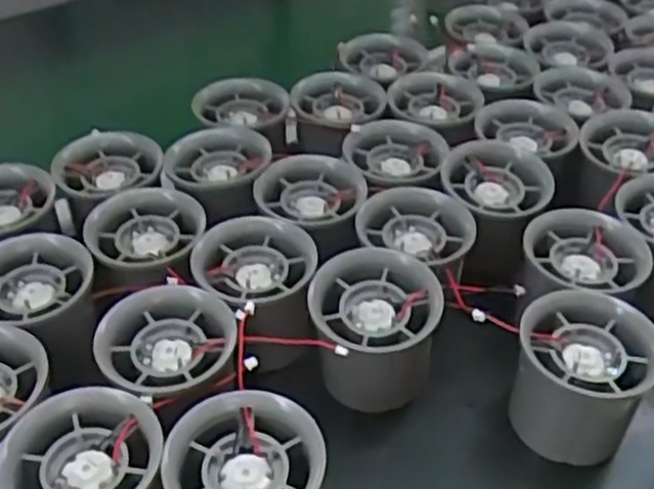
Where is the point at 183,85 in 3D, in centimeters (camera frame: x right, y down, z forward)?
(-27.2, -30.2, 143.7)

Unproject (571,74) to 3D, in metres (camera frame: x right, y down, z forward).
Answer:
(0.156, -0.109, 0.486)

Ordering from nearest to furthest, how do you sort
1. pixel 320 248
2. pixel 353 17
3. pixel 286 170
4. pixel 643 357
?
pixel 643 357 < pixel 320 248 < pixel 286 170 < pixel 353 17

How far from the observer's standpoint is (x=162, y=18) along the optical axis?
4.111ft

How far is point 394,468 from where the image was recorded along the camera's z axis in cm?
32.7

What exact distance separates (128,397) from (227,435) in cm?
4.1

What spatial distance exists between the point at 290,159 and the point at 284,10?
864mm

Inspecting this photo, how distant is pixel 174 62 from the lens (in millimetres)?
1370

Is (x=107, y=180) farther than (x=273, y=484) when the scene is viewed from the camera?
Yes

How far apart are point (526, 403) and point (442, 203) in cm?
10.8

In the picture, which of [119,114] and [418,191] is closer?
[418,191]

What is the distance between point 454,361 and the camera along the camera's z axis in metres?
0.36

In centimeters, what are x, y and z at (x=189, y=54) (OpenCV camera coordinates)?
(-24.3, -33.7, 134.2)

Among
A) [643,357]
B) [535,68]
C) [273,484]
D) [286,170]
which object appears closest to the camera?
[273,484]

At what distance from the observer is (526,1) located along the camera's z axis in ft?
1.90

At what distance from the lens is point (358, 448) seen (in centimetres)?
33.3

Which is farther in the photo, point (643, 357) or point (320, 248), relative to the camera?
point (320, 248)

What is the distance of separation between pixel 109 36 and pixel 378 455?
1.15 m

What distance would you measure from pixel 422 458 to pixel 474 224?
11.0 centimetres

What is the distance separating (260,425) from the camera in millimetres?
288

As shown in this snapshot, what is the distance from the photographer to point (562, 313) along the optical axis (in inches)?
12.93

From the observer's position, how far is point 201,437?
0.924 ft

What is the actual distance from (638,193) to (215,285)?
8.57 inches
